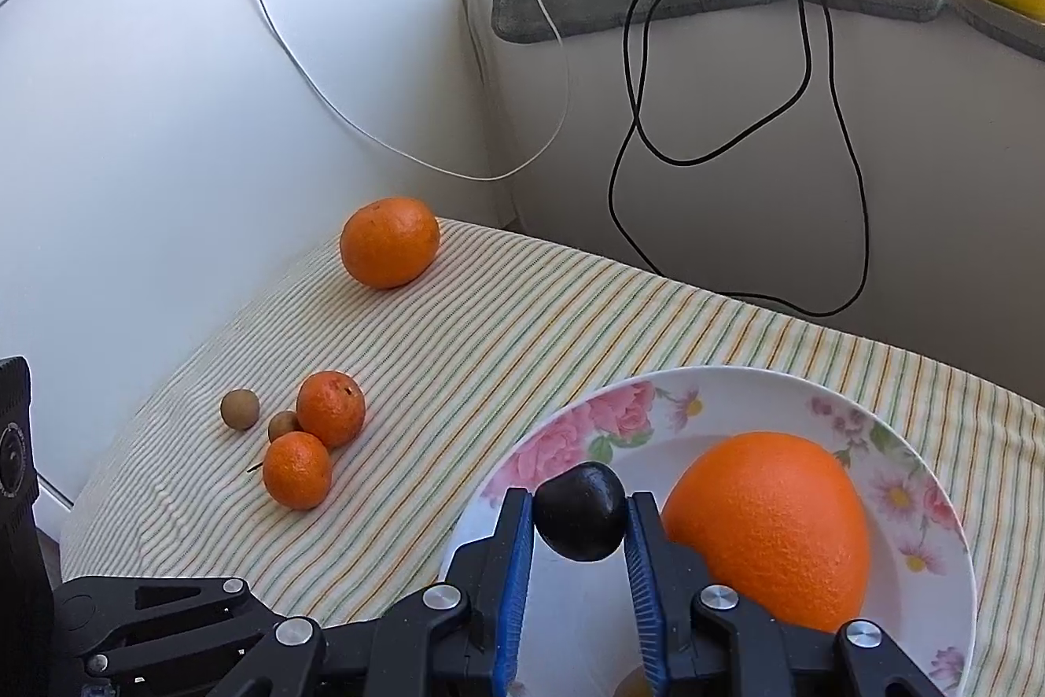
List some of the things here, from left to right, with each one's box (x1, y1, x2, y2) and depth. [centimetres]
small brown nut: [220, 389, 259, 431]; 24.0 cm
large orange fruit: [263, 432, 332, 510]; 19.2 cm
small brown nut: [268, 411, 301, 443]; 21.9 cm
large orange fruit: [295, 371, 366, 448]; 21.4 cm
large orange fruit: [340, 197, 440, 289]; 28.6 cm
large orange fruit: [662, 432, 870, 632]; 10.4 cm

